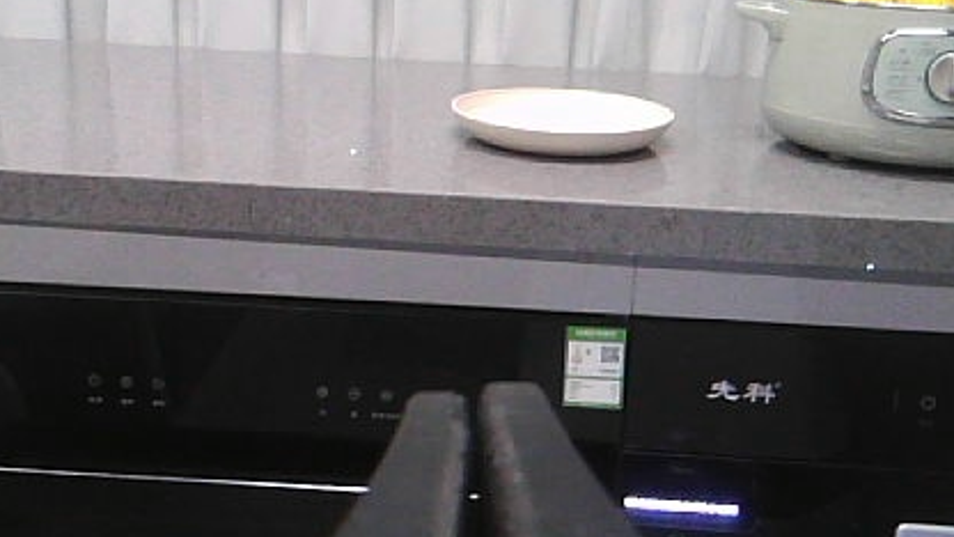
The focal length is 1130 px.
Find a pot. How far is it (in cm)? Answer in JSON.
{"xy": [920, 86], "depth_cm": 88.1}
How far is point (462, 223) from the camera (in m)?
0.824
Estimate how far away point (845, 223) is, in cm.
80.3
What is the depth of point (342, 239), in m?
0.834
